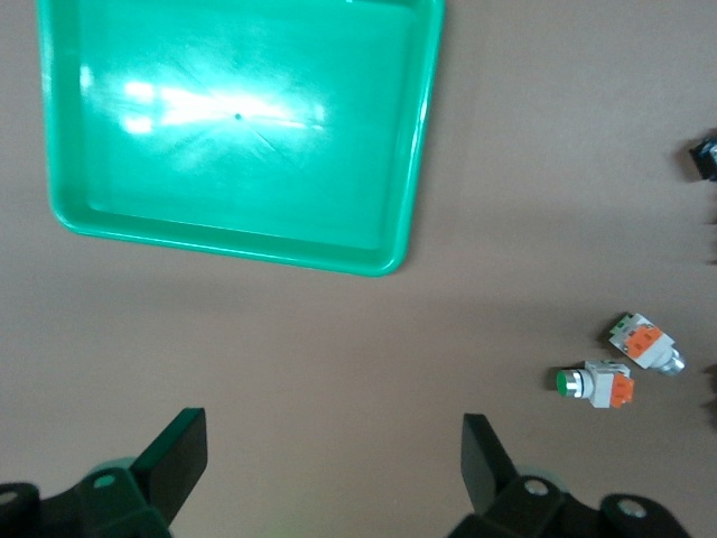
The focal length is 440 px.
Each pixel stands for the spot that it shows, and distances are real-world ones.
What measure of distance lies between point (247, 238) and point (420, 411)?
10.00 inches

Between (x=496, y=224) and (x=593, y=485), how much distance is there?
1.031 feet

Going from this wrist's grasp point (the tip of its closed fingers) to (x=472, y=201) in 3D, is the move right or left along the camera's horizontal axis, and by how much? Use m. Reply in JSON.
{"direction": "right", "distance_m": 0.113}

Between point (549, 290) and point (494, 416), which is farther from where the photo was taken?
point (494, 416)

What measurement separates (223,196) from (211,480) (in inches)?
12.83

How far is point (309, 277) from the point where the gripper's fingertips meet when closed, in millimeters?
275

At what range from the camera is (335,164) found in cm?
40.0

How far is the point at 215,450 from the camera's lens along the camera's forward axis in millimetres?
488

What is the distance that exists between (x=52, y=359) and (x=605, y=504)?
0.544m

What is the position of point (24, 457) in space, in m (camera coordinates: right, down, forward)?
(-0.396, 0.216, 0.506)

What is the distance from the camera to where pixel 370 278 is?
0.427m

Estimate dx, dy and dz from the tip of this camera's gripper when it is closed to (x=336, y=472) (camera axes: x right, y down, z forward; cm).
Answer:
(-1.8, 16.1, 32.2)

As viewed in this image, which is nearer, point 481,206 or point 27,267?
point 481,206

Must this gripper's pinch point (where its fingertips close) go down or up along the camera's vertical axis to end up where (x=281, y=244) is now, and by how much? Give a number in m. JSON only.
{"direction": "up", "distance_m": 0.090}

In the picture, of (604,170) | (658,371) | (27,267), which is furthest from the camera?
(27,267)

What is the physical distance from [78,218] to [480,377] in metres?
0.426

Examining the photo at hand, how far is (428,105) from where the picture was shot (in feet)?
1.185

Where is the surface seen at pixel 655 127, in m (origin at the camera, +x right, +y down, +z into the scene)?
(0.258, -0.129, 0.378)

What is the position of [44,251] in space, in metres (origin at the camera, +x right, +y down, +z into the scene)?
(-0.324, -0.023, 0.439)

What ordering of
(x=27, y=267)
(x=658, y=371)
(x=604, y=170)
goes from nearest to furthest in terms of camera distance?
(x=604, y=170) < (x=658, y=371) < (x=27, y=267)

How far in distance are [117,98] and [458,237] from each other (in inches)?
13.49

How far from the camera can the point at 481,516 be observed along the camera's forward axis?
88 millimetres

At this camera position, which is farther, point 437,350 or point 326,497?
point 326,497

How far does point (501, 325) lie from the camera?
17.02 inches

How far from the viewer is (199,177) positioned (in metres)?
0.411

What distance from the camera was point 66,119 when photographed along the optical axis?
39.3 centimetres

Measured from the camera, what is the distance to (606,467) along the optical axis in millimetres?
467
